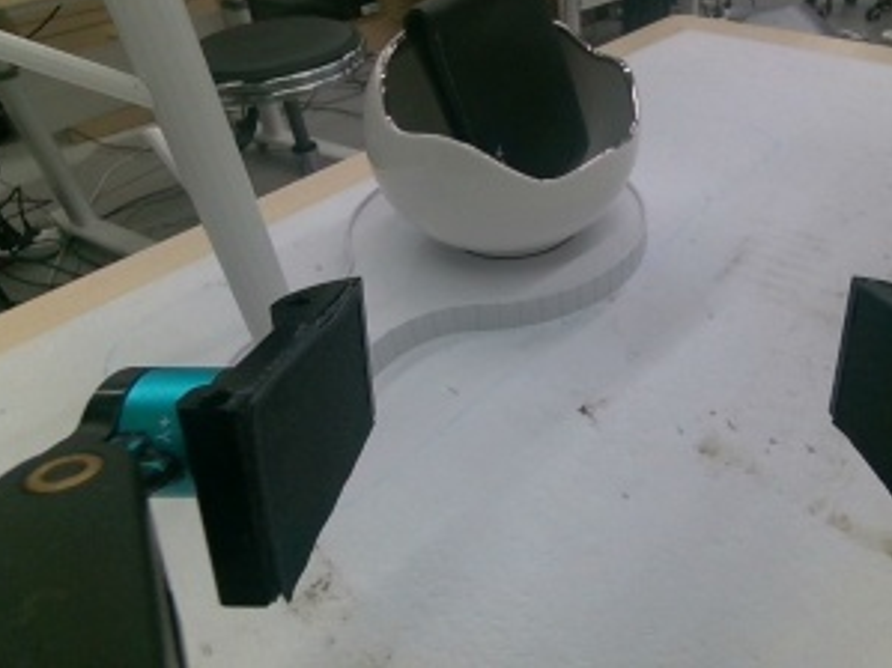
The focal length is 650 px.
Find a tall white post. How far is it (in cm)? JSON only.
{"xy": [222, 201], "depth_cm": 21.9}
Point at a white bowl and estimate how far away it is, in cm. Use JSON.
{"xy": [496, 213], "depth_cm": 28.7}
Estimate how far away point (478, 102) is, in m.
0.286
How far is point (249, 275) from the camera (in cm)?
23.8
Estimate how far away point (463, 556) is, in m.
0.219
